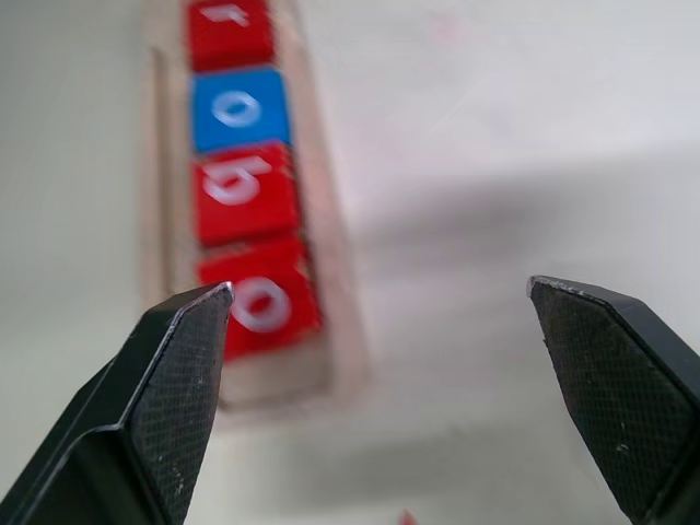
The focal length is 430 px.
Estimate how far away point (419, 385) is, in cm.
12.2
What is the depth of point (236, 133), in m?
0.143
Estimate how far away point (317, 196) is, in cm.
14.3
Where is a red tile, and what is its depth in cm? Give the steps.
Pixel: (244, 186)
Edges: (196, 202), (293, 186)
Apparent span = √((293 - 196)² + (202 - 186)²) = 98 px
Physical span ≈ 3.0 cm
Distance from the camera = focal length × physical span / apparent span = 430 × 3.0 / 98 = 13.2 cm
